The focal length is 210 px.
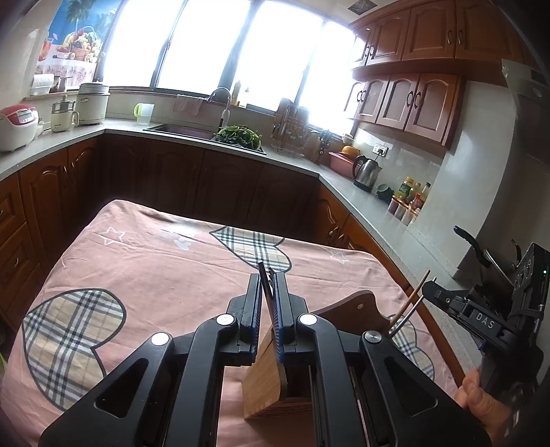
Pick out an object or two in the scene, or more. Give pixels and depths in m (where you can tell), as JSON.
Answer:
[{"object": "fork", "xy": [266, 292]}, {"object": "dark wooden board", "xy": [351, 309], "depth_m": 0.168}, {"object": "table", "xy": [155, 261], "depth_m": 0.353}, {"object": "chopsticks", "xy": [408, 302], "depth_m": 0.188}, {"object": "bamboo utensil holder", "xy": [272, 371], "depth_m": 0.141}]

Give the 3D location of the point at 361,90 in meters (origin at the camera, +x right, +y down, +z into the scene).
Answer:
(0.781, -1.082, 1.325)

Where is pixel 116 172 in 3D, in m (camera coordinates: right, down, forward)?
(-0.974, -0.348, 1.120)

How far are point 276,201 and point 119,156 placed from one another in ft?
3.548

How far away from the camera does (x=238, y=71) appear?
5.003ft

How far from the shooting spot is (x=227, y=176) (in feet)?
4.101

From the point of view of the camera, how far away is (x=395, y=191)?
4.147 feet

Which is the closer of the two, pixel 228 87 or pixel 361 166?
pixel 361 166

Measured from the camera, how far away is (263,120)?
157.4 centimetres

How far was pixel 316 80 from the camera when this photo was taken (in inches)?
64.09

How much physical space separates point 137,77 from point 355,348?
232.2cm

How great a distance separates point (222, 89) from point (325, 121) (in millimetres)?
1016

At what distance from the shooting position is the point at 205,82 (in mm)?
1542

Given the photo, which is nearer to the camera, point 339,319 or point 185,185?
point 339,319

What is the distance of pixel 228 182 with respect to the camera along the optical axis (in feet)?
4.170

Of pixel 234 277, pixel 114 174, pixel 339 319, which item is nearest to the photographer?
pixel 339 319

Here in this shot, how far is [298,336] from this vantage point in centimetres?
7.2

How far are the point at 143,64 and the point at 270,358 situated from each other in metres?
2.315
